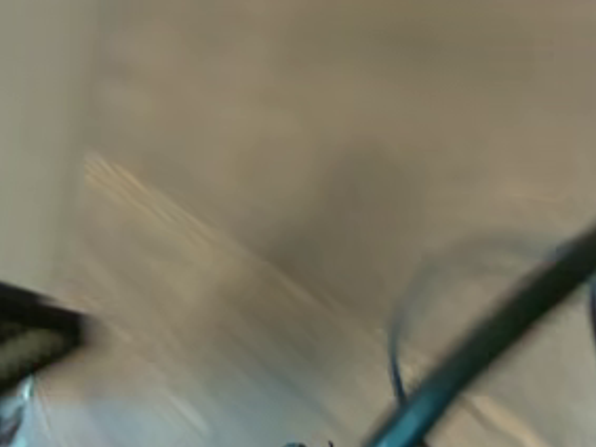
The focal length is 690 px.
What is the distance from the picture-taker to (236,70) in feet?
2.153

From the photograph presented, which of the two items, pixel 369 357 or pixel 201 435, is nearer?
pixel 369 357

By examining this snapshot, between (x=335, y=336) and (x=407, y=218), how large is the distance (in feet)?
0.344

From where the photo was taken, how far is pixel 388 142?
1.573ft

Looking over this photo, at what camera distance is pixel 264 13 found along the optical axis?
632 millimetres

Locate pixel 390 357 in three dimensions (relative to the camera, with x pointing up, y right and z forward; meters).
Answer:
(-0.089, 0.062, 0.451)

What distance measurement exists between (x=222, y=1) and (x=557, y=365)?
50.2 centimetres

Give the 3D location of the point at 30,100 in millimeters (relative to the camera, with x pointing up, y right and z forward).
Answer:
(156, -337, 894)

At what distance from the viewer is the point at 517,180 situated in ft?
1.278

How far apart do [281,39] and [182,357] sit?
311 mm

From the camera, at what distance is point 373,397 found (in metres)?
0.458

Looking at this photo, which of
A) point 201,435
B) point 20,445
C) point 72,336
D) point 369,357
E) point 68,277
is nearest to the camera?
point 72,336

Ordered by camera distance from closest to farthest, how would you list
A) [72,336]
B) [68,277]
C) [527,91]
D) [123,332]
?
[72,336] < [527,91] < [123,332] < [68,277]

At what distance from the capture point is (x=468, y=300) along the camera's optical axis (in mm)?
406

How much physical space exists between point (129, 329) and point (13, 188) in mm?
284

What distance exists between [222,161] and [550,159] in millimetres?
353

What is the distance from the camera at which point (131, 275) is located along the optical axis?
0.775 m

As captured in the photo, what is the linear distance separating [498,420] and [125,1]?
2.410 ft

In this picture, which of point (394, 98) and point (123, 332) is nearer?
point (394, 98)

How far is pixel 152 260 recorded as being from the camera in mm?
738

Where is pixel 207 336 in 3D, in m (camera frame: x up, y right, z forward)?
(-0.104, -0.082, 0.634)

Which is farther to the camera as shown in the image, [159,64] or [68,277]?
[68,277]

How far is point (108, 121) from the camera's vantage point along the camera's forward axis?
2.918ft
